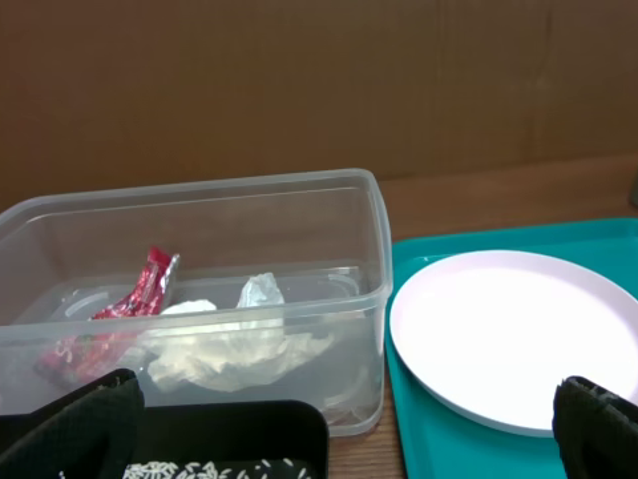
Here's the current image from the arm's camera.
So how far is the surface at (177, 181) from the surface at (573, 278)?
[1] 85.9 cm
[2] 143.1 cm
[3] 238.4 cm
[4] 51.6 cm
[4] 51.6 cm
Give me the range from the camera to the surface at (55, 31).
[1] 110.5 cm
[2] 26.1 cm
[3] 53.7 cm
[3] 53.7 cm
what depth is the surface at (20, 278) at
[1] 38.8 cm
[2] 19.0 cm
[1] 38.8 cm
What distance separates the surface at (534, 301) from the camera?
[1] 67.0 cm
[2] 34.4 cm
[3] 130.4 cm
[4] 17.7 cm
[2] 34.4 cm
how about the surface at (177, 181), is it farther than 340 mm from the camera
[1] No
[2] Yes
[2] Yes
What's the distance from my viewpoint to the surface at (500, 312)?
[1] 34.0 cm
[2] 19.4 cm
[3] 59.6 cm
[1] 34.0 cm
